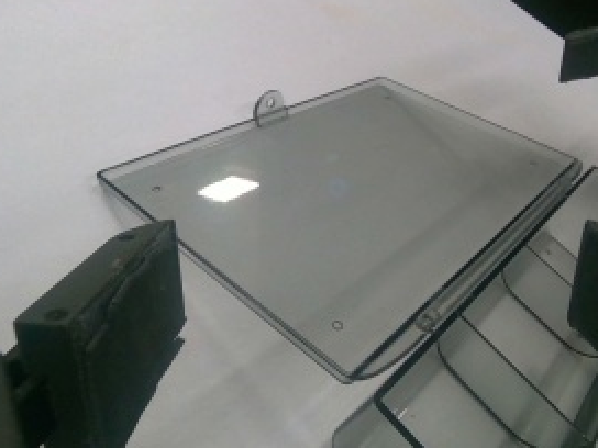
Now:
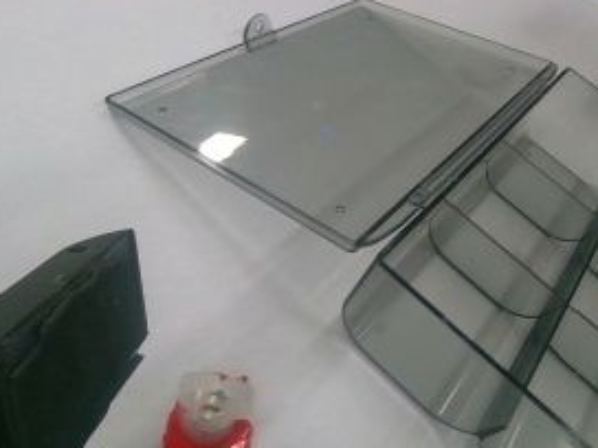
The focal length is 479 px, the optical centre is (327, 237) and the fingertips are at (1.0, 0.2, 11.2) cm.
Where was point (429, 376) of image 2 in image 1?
out of view
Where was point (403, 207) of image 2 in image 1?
[408, 331]
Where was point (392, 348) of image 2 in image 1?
out of view
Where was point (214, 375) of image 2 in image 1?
out of view
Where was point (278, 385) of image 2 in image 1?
out of view
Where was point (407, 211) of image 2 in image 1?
[413, 337]
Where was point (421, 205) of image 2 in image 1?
[429, 329]
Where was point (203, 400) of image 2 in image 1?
out of view
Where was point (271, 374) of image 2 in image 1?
out of view
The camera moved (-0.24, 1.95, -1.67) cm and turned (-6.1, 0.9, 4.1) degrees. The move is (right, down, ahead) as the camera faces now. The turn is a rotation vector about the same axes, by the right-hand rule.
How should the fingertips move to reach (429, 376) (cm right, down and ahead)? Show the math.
In image 1: out of view, so can't triangulate
Estimated depth ≈ 15.0 cm
Right of the camera = (x - centre x) * depth / focal length = (429 - 327) * 15.0 / 479 = 3.2 cm
Down from the camera = (y - centre y) * depth / focal length = (376 - 237) * 15.0 / 479 = 4.4 cm
Offset = (right, down, depth) - fingertips = (3.2, 4.4, 15.0) - (1.0, 0.2, 11.2) = (2.2, 4.2, 3.8) cm
Between the fingers? no
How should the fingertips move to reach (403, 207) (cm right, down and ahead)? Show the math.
In image 1: (408, 331)
Lens distortion: small
Corrected for the turn = (408, 331) rotated by (6.1, -0.9, -4.1) degrees = (404, 273)
Disparity in y = 273 - 207 = 66 px
Pixels from centre = 273 - 237 = 36 px
Depth = (focal length * move down - pixels from centre * move ahead) / disparity = (479 * 1.95 - 36 * (-1.67)) / 66 = (934.05 - (-60.12)) / 66 = 994.17 / 66 = 15.1 cm
Right of the camera = (x - centre x) * depth / focal length = (403 - 327) * 15.1 / 479 = 2.4 cm
Down from the camera = (y - centre y) * depth / focal length = (207 - 237) * 15.1 / 479 = -0.9 cm
Offset = (right, down, depth) - fingertips = (2.4, -0.9, 15.1) - (1.0, 0.2, 11.2) = (1.4, -1.1, 3.9) cm
Between the fingers? no
